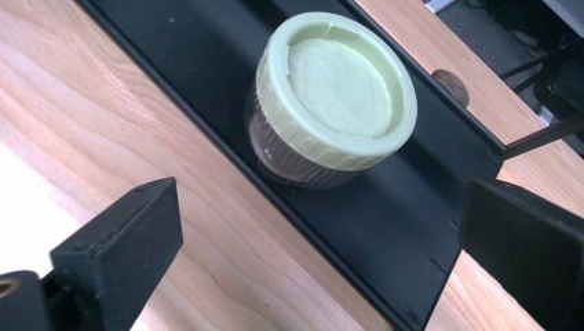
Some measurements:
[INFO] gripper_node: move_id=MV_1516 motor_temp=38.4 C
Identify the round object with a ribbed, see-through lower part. It is a small jar or container with a pale green lid.
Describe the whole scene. A lidded jar with a pale green top sits on a long black tray, which rests on a light wood-grain table. Dark gripper fingers come in from the left and right, and part of a dark floor with furniture shows at the top right.
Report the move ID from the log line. MV_1516
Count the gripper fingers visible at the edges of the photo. Two gripper fingers.
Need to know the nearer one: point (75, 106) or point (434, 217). point (75, 106)
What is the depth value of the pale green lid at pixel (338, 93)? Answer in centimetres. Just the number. 14.6
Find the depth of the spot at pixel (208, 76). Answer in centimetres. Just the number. 20.0
